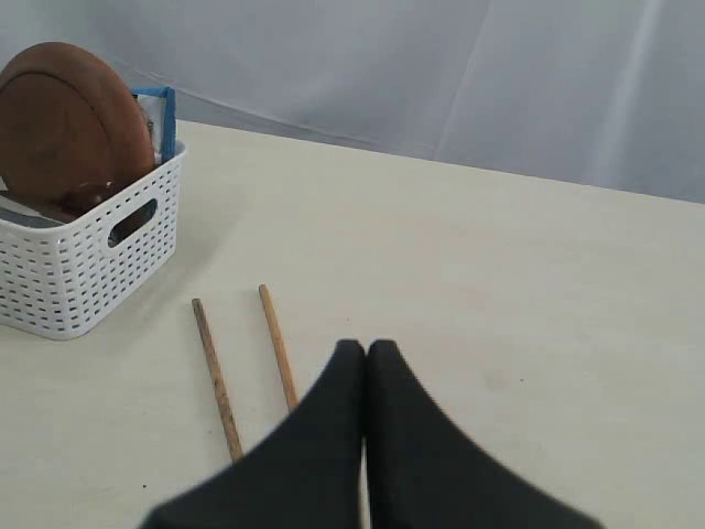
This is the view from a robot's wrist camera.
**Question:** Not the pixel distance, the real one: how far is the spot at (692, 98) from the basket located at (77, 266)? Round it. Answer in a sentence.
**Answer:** A string stretched from the spot at (692, 98) to the basket located at (77, 266) would measure 100 cm.

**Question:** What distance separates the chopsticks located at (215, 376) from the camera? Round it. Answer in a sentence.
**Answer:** The camera's distance to the chopsticks located at (215, 376) comes out to 35 cm.

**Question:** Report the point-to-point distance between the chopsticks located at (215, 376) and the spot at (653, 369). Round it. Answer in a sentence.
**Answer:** Taking depth into account, the chopsticks located at (215, 376) and the spot at (653, 369) are 33 cm apart.

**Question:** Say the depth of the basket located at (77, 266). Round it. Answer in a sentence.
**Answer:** Along the camera's viewing axis, the basket located at (77, 266) is 33 cm out.

